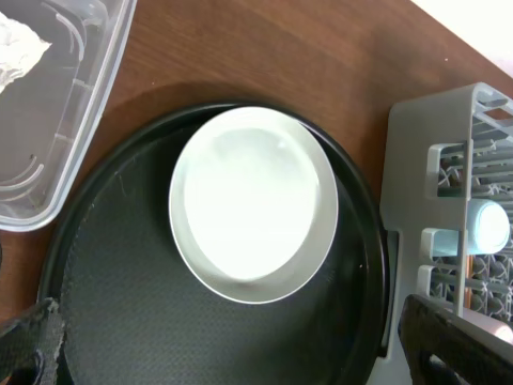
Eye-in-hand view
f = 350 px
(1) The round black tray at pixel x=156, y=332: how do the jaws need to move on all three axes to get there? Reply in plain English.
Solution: It's 6.8cm left, 16.8cm down and 14.6cm forward.
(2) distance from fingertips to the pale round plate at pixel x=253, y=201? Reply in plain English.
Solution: That's about 25.9cm.
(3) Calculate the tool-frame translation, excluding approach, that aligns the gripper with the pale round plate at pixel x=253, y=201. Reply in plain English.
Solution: It's 1.9cm right and 9.0cm down.
